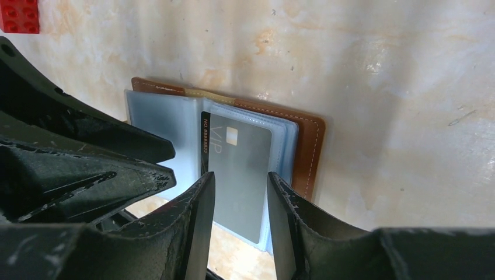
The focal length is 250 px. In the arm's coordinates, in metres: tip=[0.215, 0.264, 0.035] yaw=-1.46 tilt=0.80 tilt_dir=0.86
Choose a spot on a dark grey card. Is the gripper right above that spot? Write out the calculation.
Dark grey card: pixel (236, 153)
Spot straight below the gripper: (252, 169)
Gap right in the image ≈ -0.012 m
Gap up in the image ≈ 0.008 m
Image right, in the arm's axes = (cos(yaw), sin(yaw)) = (cos(-1.46), sin(-1.46)) = (0.111, -0.994)
Image up, in the arm's axes = (-sin(yaw), cos(yaw)) = (0.994, 0.111)
Move = gap right * image right + gap up * image up = -0.012 * (0.111, -0.994) + 0.008 * (0.994, 0.111) = (0.007, 0.013) m
Goal = tip + move = (0.215, 0.264) + (0.007, 0.013) = (0.222, 0.277) m
Distance to move = sqrt(0.007^2 + 0.013^2) = 0.015 m
Lined up (within 0.02 m)? 0.015 < 0.02, so yes
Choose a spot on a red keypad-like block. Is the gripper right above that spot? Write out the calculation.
Red keypad-like block: pixel (19, 21)
Spot straight below the gripper: (252, 169)
Gap right in the image ≈ -0.293 m
Gap up in the image ≈ 0.103 m
Image right, in the arm's axes = (cos(yaw), sin(yaw)) = (cos(-1.46), sin(-1.46)) = (0.111, -0.994)
Image up, in the arm's axes = (-sin(yaw), cos(yaw)) = (0.994, 0.111)
Move = gap right * image right + gap up * image up = -0.293 * (0.111, -0.994) + 0.103 * (0.994, 0.111) = (0.070, 0.303) m
Goal = tip + move = (0.215, 0.264) + (0.070, 0.303) = (0.285, 0.567) m
Distance to move = sqrt(0.070^2 + 0.303^2) = 0.311 m
Lined up (within 0.02 m)? 0.311 >= 0.02, so no
